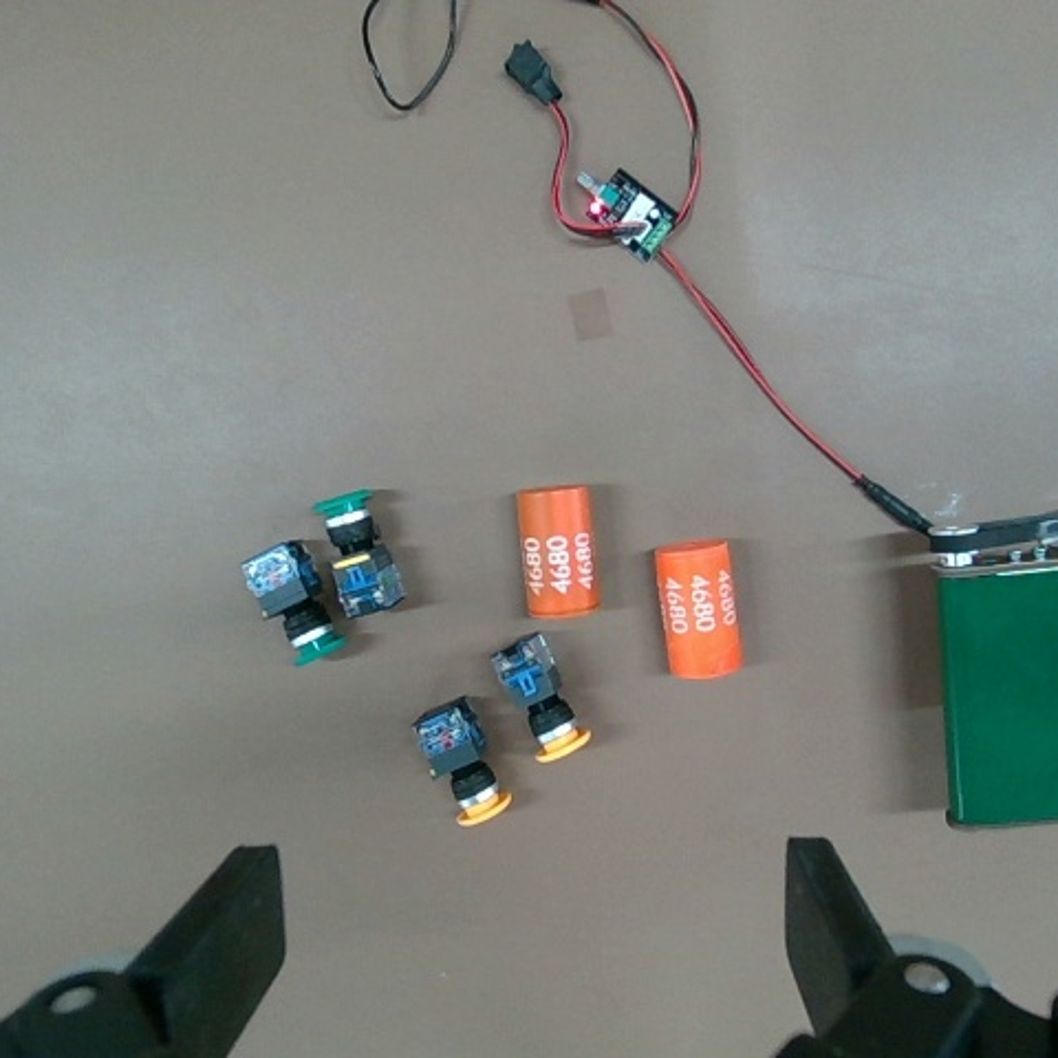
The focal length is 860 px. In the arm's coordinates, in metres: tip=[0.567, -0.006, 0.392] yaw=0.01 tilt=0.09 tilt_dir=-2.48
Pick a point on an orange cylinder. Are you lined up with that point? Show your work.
Orange cylinder: at (691, 571)
Spot straight below the gripper: (621, 545)
Error right in the picture: about 0.043 m
Error up in the picture: about -0.009 m
Picture right, in the arm's axes = (cos(yaw), sin(yaw)) = (cos(0.01), sin(0.01)) = (1.000, 0.010)
Picture up, in the arm's axes = (-sin(yaw), cos(yaw)) = (-0.010, 1.000)
Move = error right * picture right + error up * picture up = 0.043 * (1.000, 0.010) + (-0.009) * (-0.010, 1.000) = (0.043, -0.009) m
New position = tip + move = (0.567, -0.006) + (0.043, -0.009) = (0.610, -0.015) m
Distance to move = sqrt(0.043^2 + (-0.009)^2) = 0.044 m
Lined up (within 0.02 m)? 0.044 >= 0.02, so no
